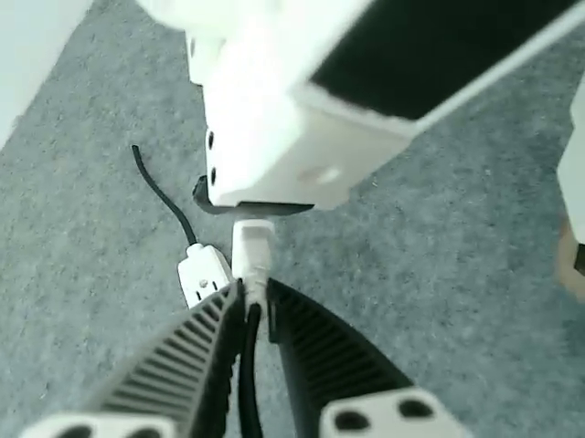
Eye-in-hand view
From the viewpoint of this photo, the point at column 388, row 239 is 22.7 centimeters away.
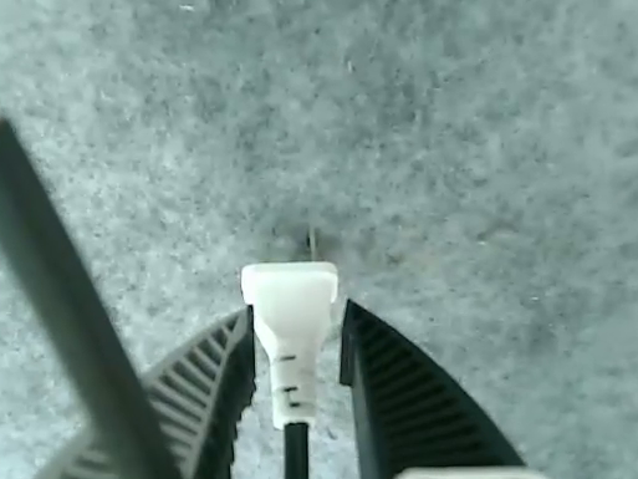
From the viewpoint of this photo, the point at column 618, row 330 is 18.9 centimeters away.
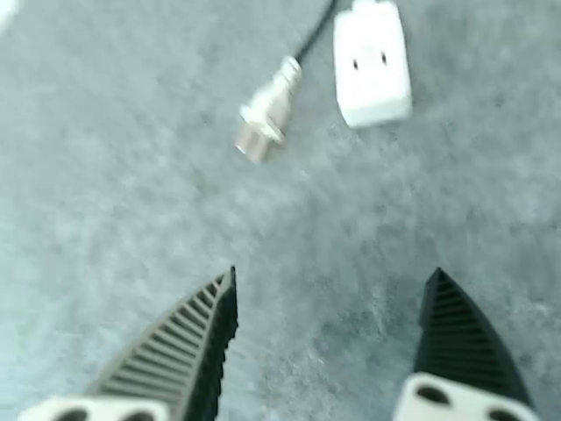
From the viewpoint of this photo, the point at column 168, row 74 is 22.7 centimeters away.
